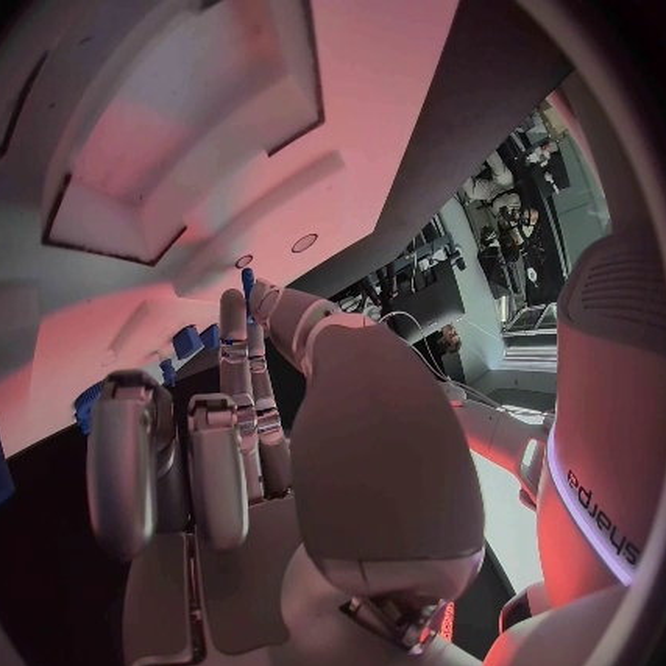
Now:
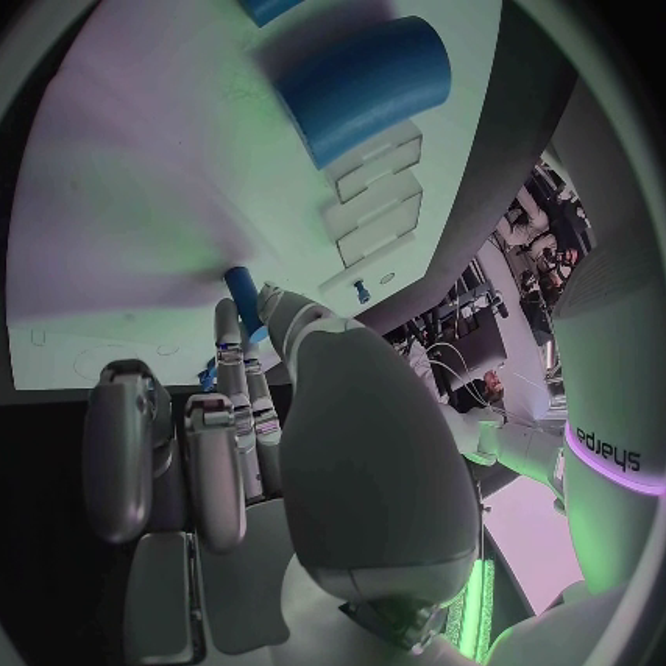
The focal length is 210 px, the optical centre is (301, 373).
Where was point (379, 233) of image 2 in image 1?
[205, 156]
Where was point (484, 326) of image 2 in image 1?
[442, 279]
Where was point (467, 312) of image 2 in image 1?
[424, 265]
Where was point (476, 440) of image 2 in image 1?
hidden
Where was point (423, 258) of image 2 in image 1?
[369, 206]
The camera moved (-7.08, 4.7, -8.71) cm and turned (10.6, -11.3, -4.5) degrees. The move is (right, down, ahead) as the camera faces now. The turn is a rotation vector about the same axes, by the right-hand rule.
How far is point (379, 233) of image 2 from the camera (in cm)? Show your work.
Same point in image 1: (205, 156)
Lens distortion: too large to triangulate
Estimated depth ≈ 13.7 cm
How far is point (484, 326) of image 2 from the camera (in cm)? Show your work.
Same point in image 1: (442, 279)
Lens distortion: too large to triangulate
Estimated depth ≈ 116.6 cm
